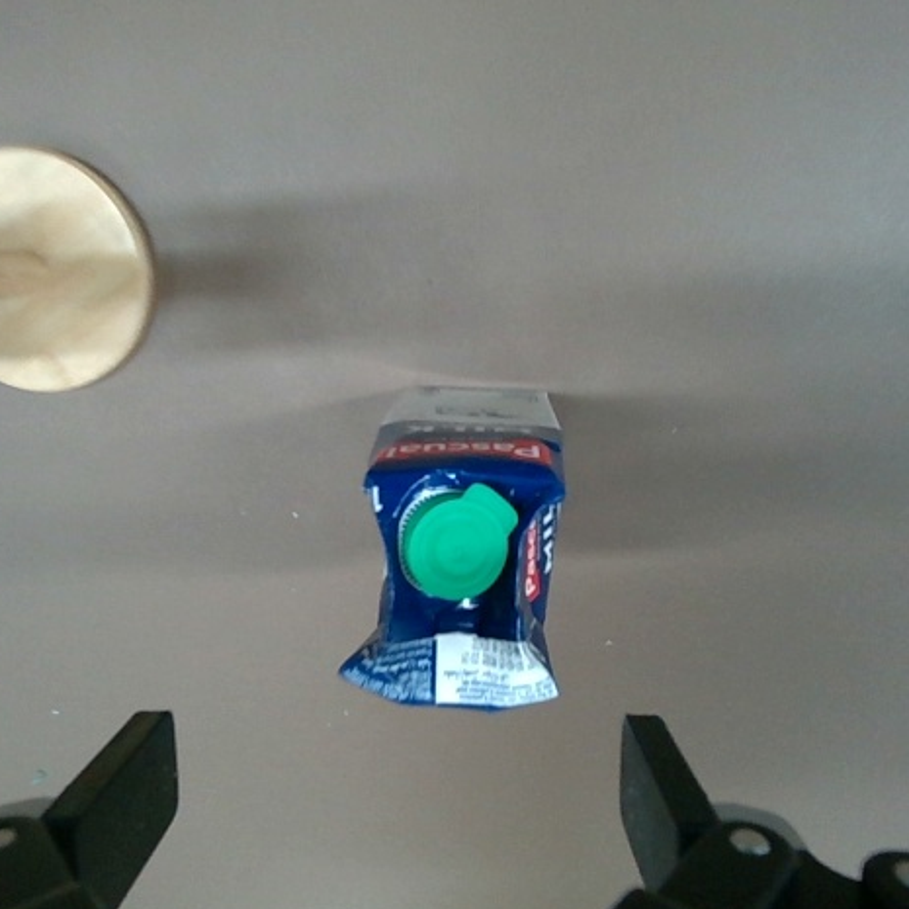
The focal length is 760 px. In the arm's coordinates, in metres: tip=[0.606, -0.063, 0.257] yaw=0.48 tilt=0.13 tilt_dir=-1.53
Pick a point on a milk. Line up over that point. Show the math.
Milk: pixel (460, 563)
Going straight down, the gripper lands at: (423, 635)
Gap right in the image ≈ 0.012 m
Gap up in the image ≈ 0.023 m
Image right, in the arm's axes = (cos(yaw), sin(yaw)) = (cos(0.48), sin(0.48)) = (0.887, 0.462)
Image up, in the arm's axes = (-sin(yaw), cos(yaw)) = (-0.462, 0.887)
Move = gap right * image right + gap up * image up = 0.012 * (0.887, 0.462) + 0.023 * (-0.462, 0.887) = (0.000, 0.026) m
New position = tip + move = (0.606, -0.063) + (0.000, 0.026) = (0.606, -0.037) m
Distance to move = sqrt(0.000^2 + 0.026^2) = 0.026 m
Lined up to begin with (within 0.02 m)? 0.026 >= 0.02, so no
